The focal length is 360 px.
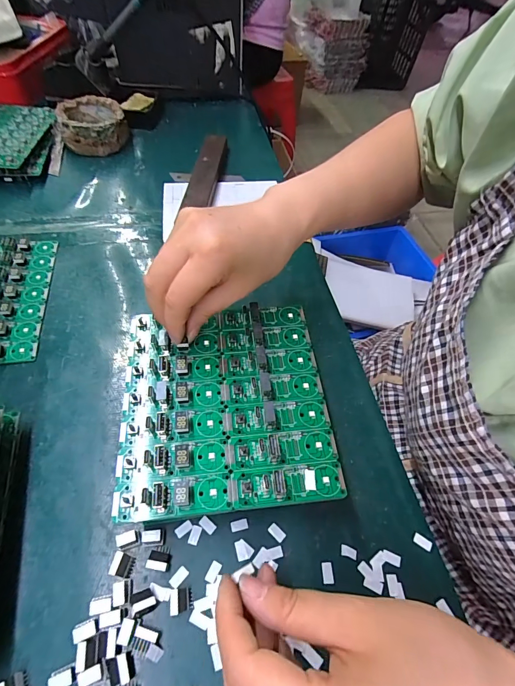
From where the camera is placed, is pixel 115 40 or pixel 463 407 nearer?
pixel 463 407

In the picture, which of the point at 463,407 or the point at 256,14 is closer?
the point at 463,407

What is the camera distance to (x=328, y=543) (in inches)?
9.30

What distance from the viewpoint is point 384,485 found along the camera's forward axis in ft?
0.852

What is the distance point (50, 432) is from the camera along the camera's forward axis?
26.7 centimetres

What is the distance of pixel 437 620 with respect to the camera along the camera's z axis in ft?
0.510

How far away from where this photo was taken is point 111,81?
20.03 inches

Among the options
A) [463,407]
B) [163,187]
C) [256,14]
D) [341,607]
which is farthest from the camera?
[256,14]

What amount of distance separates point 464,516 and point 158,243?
0.360 metres

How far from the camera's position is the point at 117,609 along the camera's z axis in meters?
0.203

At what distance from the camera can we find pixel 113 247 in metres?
0.379

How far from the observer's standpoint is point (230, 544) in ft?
0.762

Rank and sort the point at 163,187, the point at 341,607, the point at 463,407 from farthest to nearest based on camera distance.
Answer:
the point at 163,187, the point at 463,407, the point at 341,607

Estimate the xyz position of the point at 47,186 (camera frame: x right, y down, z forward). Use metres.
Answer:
(-0.255, -0.191, 0.432)

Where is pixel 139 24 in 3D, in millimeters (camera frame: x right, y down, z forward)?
(-159, -430, 479)

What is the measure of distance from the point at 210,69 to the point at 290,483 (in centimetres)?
61.5

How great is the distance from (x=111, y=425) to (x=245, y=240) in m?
0.173

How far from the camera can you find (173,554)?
0.745ft

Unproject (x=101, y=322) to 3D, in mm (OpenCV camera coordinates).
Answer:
(-144, -19, 327)

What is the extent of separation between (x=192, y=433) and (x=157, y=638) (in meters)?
0.113

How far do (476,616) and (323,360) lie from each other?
23.9 centimetres

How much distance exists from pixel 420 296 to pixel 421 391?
34.69 inches

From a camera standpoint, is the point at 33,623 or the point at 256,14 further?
the point at 256,14
